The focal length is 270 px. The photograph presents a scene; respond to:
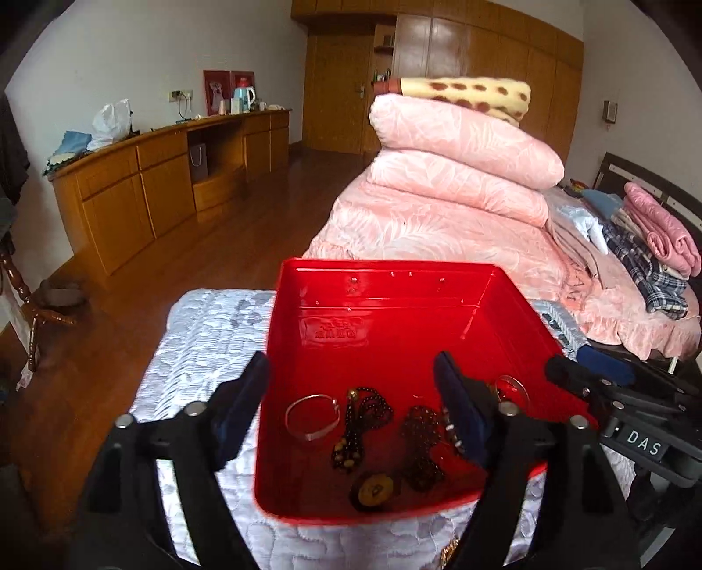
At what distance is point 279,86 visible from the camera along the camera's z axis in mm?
2569

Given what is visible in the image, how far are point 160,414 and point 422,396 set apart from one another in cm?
24.2

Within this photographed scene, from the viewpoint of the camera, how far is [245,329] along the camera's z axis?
0.27 m

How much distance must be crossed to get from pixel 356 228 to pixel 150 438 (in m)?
0.66

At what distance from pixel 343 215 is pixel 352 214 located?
0.082ft

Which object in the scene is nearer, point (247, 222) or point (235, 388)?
point (235, 388)

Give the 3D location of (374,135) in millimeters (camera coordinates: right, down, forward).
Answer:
(300, -2105, 3301)

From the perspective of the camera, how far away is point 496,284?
292mm

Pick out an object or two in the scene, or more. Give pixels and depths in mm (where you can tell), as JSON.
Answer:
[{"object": "silver bangle", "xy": [313, 416]}, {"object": "quilted grey-and-white cover", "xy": [210, 333], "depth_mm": 262}, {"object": "dark bead string", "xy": [366, 421]}, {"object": "round amber pendant", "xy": [373, 489], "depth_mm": 152}]

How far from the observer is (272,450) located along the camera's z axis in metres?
0.15

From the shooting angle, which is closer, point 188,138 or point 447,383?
point 447,383

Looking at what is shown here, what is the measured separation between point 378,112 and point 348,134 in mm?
3151

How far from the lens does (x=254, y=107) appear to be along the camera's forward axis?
1797mm

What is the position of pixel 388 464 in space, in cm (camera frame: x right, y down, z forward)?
(2.6, 13.4, 17.3)

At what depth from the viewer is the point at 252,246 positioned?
4.453ft

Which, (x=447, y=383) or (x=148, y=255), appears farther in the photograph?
(x=148, y=255)

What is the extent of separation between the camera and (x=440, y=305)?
0.32 metres

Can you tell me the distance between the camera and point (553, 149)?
7.474ft
